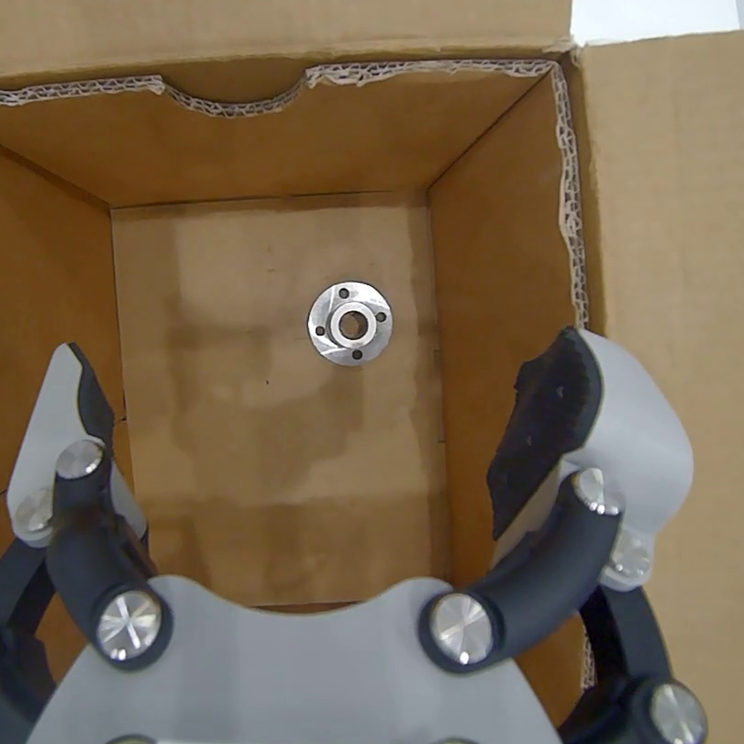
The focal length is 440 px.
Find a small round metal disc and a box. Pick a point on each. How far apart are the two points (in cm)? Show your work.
Small round metal disc: pixel (349, 322), depth ≈ 29.8 cm
Box: pixel (157, 130), depth ≈ 18.1 cm
Gap in the image plane ≈ 11.9 cm
Depth gap = 29.8 - 18.1 = 11.7 cm
Total distance = √(gap in the image plane² + depth gap²) = √(11.9² + 11.7²) = 16.7 cm
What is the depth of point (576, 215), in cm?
14.8
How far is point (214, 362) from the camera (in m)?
0.300
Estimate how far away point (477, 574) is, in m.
0.261
